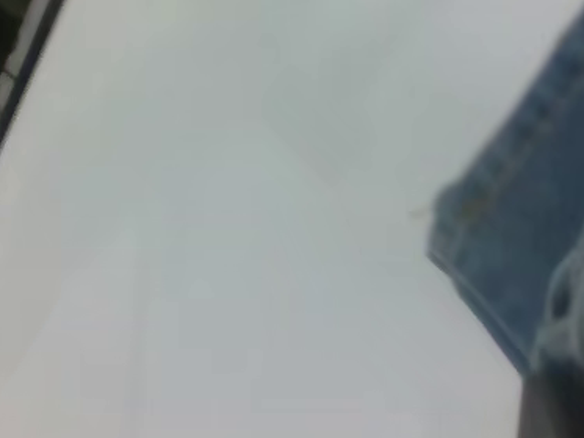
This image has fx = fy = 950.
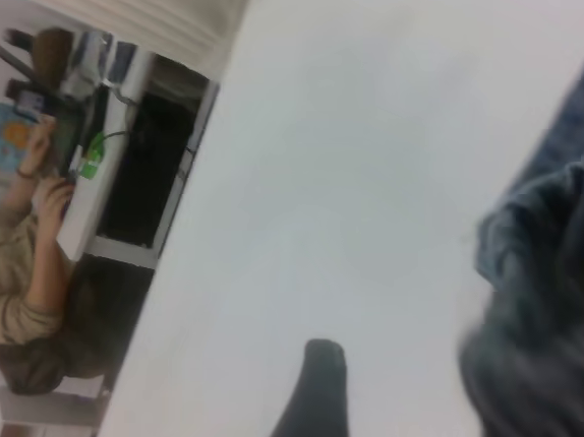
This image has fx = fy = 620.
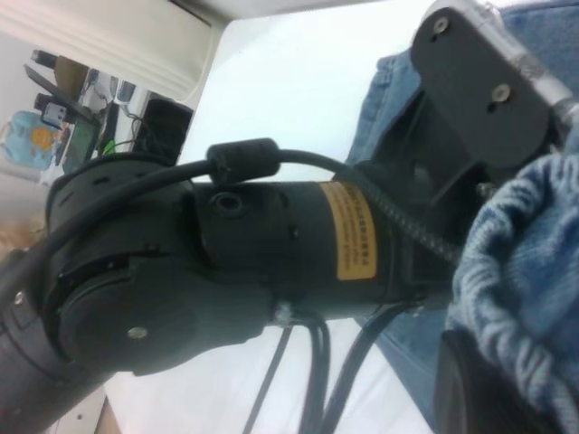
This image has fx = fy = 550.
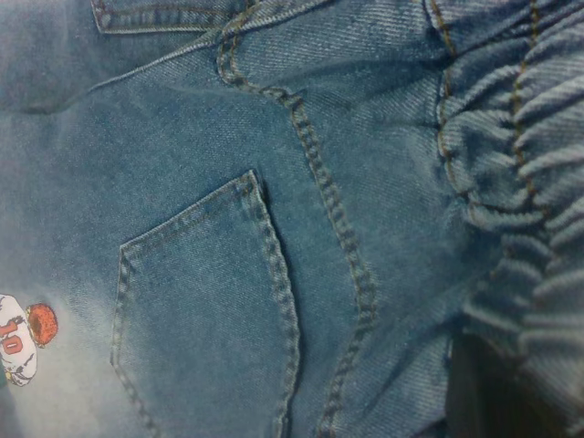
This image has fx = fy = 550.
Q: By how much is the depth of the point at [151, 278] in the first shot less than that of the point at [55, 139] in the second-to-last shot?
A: 214.5 cm.
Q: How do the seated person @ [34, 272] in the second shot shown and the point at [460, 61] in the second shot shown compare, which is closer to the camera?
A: The point at [460, 61] in the second shot shown.
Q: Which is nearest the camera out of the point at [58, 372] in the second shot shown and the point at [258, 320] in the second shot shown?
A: The point at [258, 320] in the second shot shown.
